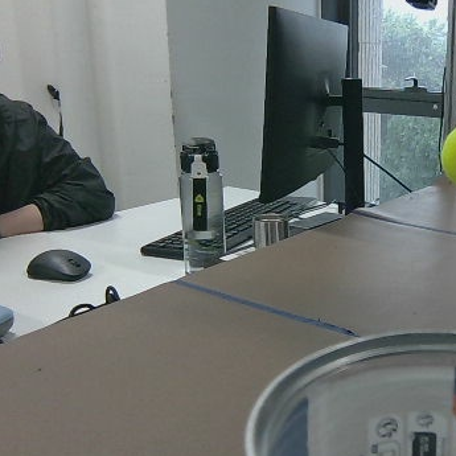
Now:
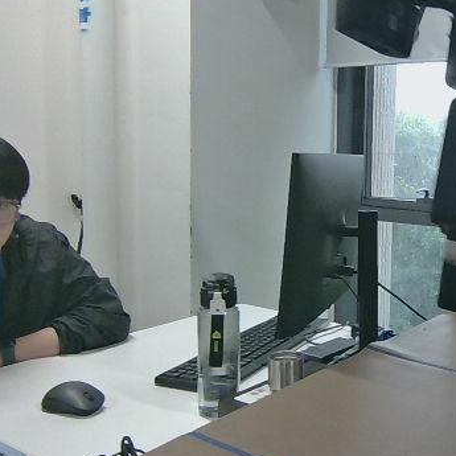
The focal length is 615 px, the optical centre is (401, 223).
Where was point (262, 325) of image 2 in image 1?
[247, 204]
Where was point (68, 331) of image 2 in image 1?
[50, 207]
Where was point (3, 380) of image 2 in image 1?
out of view
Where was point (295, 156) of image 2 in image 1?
[272, 11]
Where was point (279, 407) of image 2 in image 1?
[263, 260]
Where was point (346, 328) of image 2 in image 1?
[333, 205]
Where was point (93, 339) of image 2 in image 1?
[76, 215]
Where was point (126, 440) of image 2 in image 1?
[110, 290]
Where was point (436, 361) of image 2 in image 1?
[422, 223]
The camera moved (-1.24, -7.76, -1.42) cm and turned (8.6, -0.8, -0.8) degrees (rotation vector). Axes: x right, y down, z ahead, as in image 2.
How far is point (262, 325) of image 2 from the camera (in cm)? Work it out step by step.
Same point in image 1: (247, 204)
Lens distortion: small
Without the rotation = (247, 204) rotated by (-8.6, 0.8, 0.8) degrees = (255, 294)
Disparity in y = 294 - 325 = -31 px
Pixels from centre = 294 - 223 = 71 px
Depth = (focal length * move down - pixels from centre * move ahead) / disparity = (615 * (-7.76) - 71 * (-1.42)) / (-31) = (-4772.4 - (-100.82)) / (-31) = -4671.58 / (-31) = 150.7 cm
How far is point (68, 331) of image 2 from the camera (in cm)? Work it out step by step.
Same point in image 1: (50, 207)
Lens distortion: small
Without the rotation = (50, 207) rotated by (-8.6, 0.8, 0.8) degrees = (59, 295)
Disparity in y = 295 - 331 = -36 px
Pixels from centre = 295 - 223 = 72 px
Depth = (focal length * move down - pixels from centre * move ahead) / disparity = (615 * (-7.76) - 72 * (-1.42)) / (-36) = (-4772.4 - (-102.24)) / (-36) = -4670.16 / (-36) = 129.7 cm
